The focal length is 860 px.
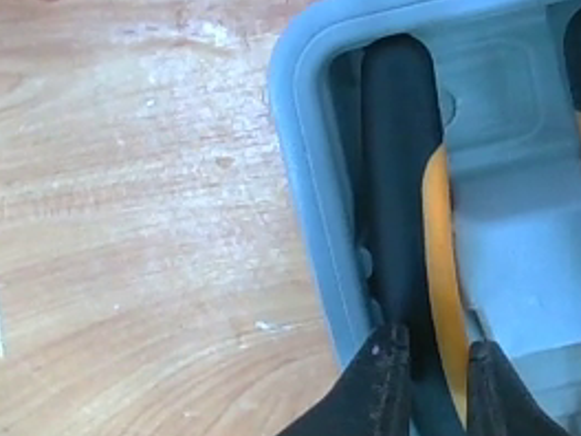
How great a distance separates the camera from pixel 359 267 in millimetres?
147

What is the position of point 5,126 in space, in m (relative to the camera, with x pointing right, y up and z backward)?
(-0.052, 0.017, -0.172)

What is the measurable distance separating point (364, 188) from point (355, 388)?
4.1cm

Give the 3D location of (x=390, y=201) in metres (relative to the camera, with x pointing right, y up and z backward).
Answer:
(0.017, 0.003, -0.140)

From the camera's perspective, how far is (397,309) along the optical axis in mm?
144

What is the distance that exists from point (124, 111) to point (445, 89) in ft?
0.20

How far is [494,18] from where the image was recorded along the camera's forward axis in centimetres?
15.1

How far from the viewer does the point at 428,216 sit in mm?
141

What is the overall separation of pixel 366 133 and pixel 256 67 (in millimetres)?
32

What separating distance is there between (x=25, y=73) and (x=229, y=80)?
0.122 ft

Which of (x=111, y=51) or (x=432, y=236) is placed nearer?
(x=432, y=236)

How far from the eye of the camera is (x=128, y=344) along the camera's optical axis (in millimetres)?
183

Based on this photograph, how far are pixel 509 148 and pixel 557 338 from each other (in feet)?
0.12

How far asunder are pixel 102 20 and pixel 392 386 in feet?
0.29

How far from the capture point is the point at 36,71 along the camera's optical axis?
0.552 feet

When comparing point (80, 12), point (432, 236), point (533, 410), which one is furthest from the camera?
point (80, 12)

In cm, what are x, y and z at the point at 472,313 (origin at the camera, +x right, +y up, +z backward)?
(3.2, -1.7, -14.9)

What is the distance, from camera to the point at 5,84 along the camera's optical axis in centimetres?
17.0

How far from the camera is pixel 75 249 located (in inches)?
6.99

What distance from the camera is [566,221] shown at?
0.473 ft

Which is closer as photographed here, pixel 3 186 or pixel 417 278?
pixel 417 278

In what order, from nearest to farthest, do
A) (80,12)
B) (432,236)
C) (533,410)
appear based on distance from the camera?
(533,410)
(432,236)
(80,12)
